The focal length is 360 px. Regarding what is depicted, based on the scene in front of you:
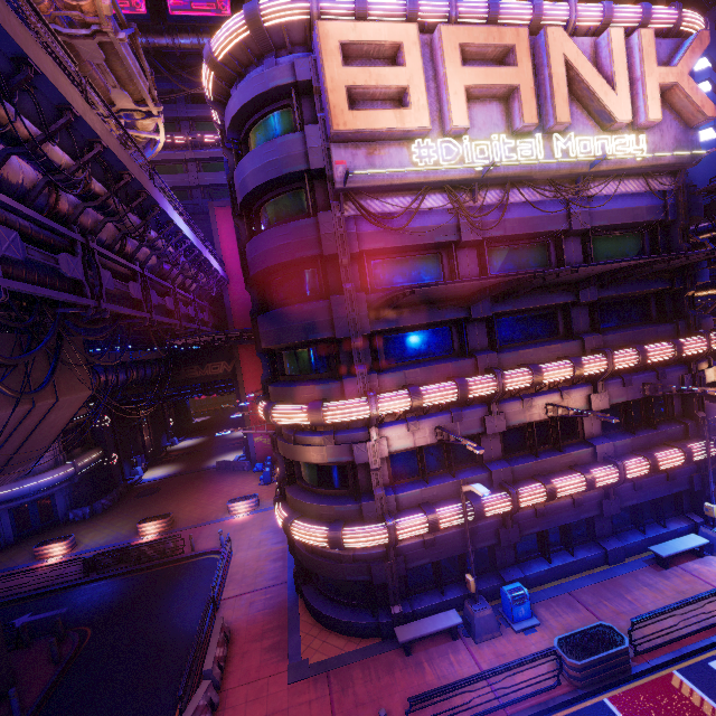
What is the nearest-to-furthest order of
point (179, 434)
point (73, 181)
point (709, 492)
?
point (73, 181), point (709, 492), point (179, 434)

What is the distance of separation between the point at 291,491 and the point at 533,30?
20.9 meters

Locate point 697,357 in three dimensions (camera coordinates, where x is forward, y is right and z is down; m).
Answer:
(15.95, 15.12, -0.02)

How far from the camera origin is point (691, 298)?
16.2 meters

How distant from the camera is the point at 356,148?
1202 centimetres

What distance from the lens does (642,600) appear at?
13758mm

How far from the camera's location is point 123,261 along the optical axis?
15406 millimetres

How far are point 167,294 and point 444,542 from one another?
2059cm

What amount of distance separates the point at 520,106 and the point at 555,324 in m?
8.57

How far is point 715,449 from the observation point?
1577 centimetres

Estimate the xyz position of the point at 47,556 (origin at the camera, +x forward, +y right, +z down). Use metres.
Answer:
(23.97, -20.79, 13.30)

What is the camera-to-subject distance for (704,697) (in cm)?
1038

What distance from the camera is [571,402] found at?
50.0 ft

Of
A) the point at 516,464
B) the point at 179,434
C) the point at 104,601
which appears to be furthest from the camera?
the point at 179,434

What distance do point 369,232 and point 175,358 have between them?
2981cm

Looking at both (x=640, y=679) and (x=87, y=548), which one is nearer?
(x=640, y=679)

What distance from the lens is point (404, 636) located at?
12867mm

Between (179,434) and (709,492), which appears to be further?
(179,434)

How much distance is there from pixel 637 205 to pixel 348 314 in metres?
13.8

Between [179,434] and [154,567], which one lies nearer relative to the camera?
[154,567]

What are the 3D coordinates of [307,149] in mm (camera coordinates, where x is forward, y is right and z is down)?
(12688, -1804, -7394)

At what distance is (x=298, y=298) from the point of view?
1384cm

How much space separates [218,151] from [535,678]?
50106 mm
